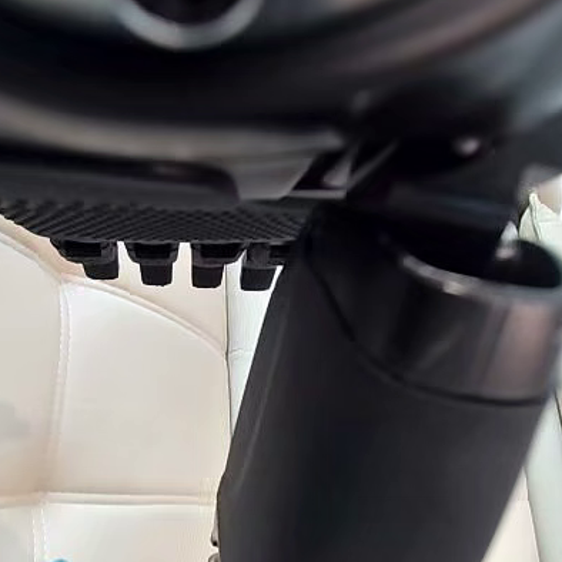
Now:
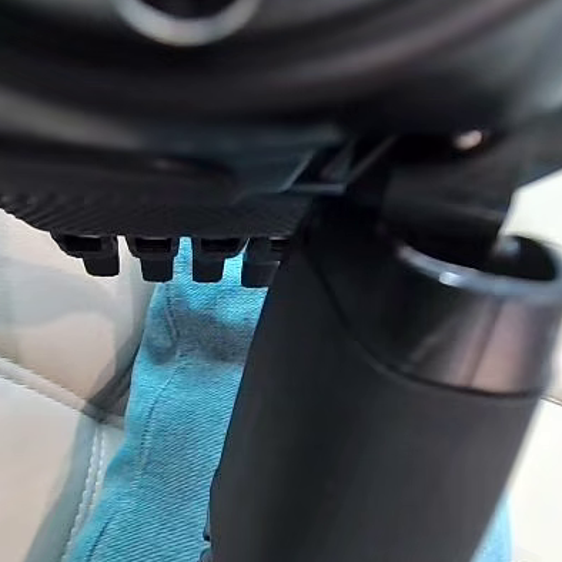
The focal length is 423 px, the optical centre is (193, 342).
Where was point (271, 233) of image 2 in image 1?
on the gripper
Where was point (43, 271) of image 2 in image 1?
out of view
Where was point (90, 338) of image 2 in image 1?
hidden
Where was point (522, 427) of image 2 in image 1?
on the gripper
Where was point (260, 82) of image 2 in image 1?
on the gripper
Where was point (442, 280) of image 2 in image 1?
on the gripper
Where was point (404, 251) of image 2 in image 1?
on the gripper
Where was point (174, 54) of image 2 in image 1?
on the gripper
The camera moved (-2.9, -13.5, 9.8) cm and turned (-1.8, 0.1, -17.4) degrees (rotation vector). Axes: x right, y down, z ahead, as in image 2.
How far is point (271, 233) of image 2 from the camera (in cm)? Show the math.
In image 1: it moves with the camera, so can't triangulate
Depth ≈ 7.1 cm
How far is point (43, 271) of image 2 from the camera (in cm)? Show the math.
In image 1: out of view, so can't triangulate
Depth ≈ 21.5 cm
